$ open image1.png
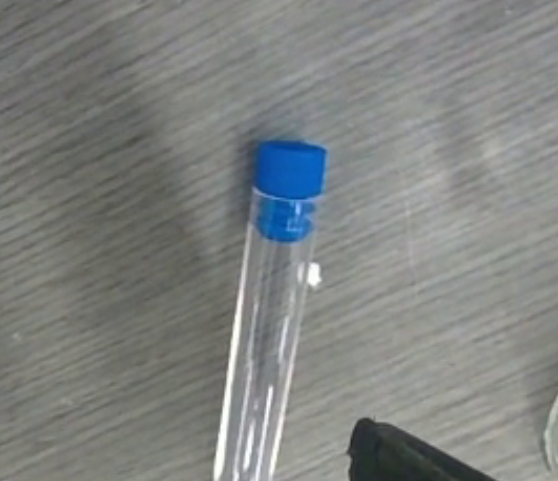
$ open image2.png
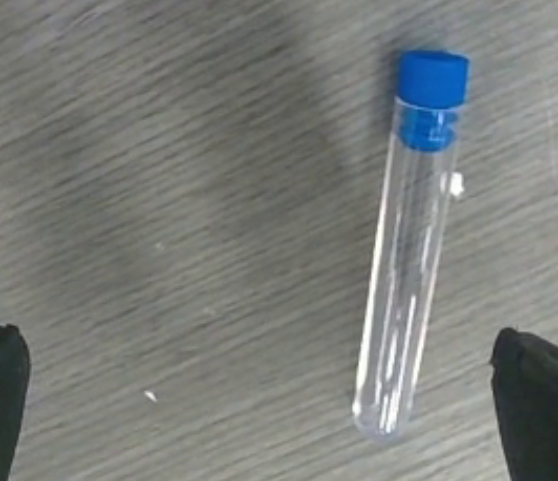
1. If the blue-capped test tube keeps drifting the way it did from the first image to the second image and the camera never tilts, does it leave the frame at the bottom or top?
Top.
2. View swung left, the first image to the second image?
Yes.
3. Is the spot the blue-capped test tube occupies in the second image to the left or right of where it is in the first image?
Right.
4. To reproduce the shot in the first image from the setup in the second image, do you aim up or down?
Up.
